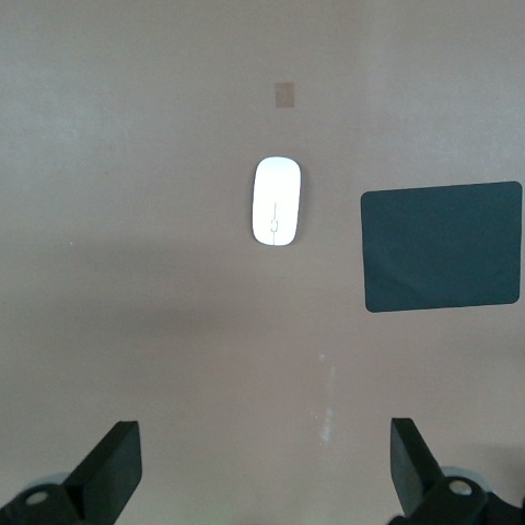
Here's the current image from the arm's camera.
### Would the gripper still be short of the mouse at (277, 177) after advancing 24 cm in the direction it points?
Yes.

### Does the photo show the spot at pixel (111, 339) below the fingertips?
No.

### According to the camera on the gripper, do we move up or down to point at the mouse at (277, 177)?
Up, in the camera frame.

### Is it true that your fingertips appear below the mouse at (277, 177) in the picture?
Yes.

